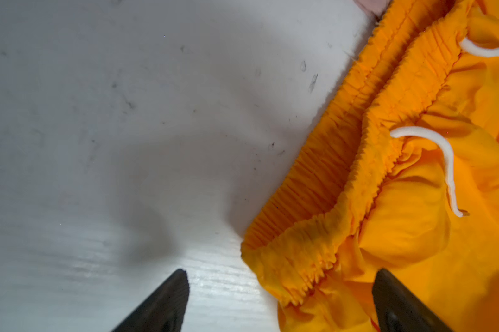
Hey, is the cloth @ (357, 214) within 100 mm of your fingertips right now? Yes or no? yes
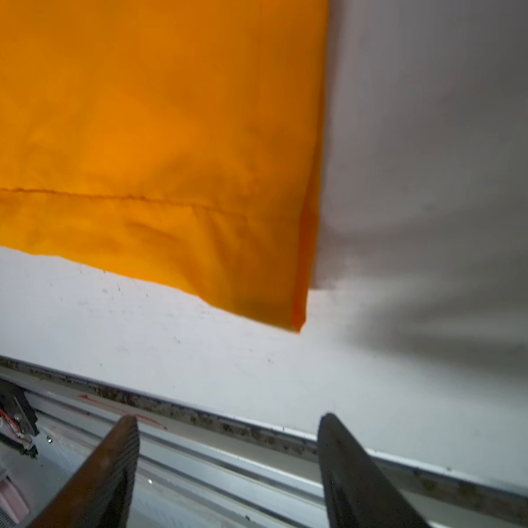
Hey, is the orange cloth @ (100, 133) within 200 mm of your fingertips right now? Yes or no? yes
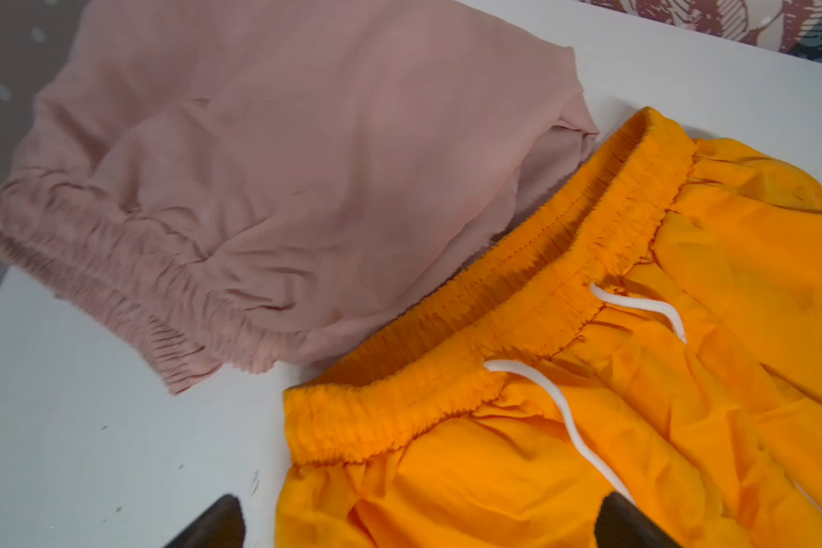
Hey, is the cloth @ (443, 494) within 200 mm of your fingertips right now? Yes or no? yes
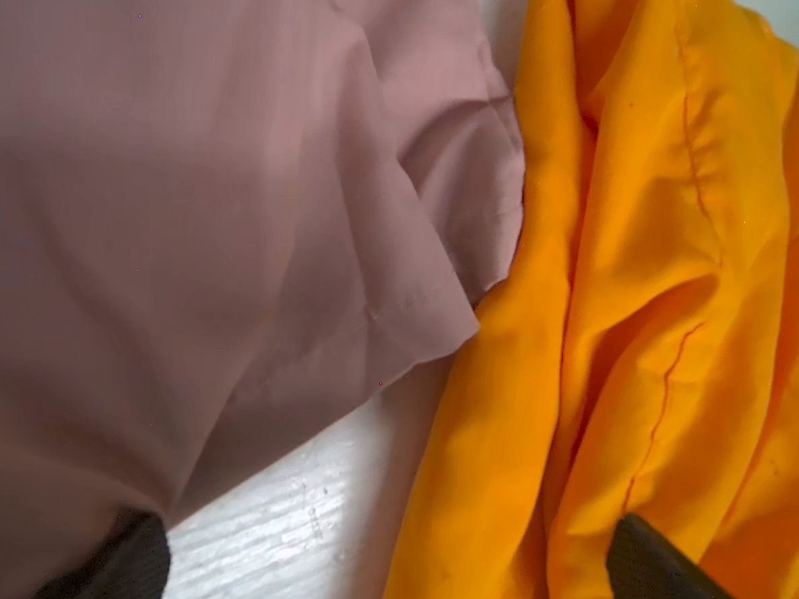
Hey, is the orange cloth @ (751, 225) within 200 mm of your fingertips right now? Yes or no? yes
